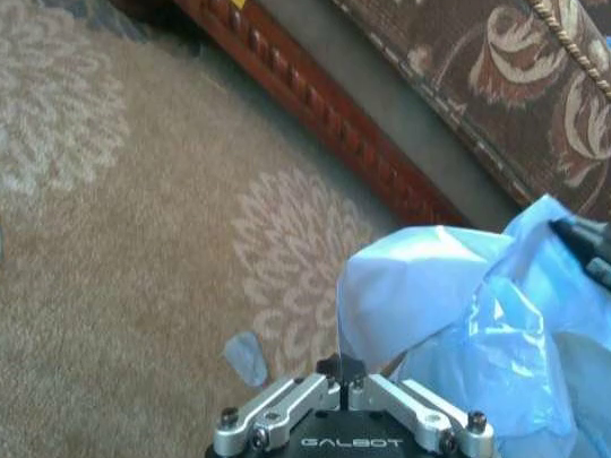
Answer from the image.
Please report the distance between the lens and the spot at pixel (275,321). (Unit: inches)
It's about 20.2 inches away.
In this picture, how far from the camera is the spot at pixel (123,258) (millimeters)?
It's about 426 millimeters away.
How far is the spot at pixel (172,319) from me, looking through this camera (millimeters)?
423 millimeters.
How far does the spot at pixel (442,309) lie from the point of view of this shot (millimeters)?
Estimated at 204 millimeters.
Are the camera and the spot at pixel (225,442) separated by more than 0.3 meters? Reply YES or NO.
NO
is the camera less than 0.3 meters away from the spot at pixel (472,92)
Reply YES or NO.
NO
